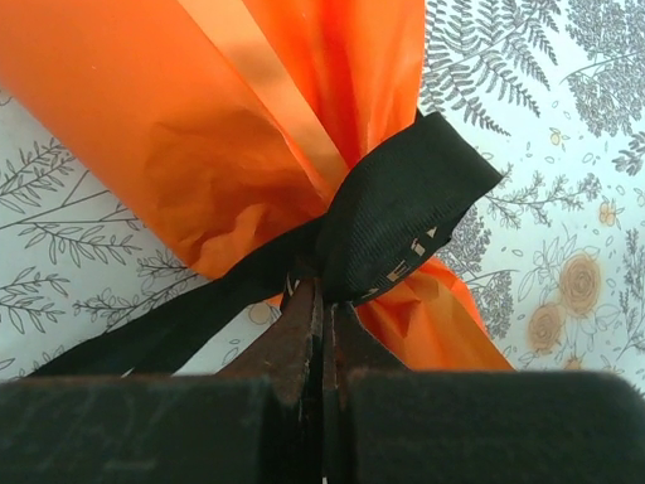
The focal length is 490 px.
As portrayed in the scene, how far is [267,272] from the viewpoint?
0.584 feet

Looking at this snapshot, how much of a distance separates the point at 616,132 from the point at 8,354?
0.365 meters

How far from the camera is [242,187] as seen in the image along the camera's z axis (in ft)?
0.566

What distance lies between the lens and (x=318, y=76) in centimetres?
19.3

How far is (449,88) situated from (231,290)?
0.536 ft

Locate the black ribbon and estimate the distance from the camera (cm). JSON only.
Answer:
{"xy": [406, 216], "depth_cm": 11.8}

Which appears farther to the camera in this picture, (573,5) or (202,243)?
(573,5)

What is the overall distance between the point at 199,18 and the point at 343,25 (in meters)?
0.063

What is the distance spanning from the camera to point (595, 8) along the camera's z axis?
0.319 meters

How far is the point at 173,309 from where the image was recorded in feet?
0.628

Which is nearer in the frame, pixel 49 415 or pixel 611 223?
pixel 49 415

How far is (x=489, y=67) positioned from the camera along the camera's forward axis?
27.7 cm

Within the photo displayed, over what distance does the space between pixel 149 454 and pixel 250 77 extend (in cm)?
14.5

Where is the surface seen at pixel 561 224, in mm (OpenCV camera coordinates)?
(147, -11, 304)

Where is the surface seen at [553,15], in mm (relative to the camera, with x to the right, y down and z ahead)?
(143, -140, 301)

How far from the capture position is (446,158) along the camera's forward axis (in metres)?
0.121

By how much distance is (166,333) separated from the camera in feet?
0.615

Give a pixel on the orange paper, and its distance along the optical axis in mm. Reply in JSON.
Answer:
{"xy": [174, 77], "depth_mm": 143}

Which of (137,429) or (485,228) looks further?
(485,228)
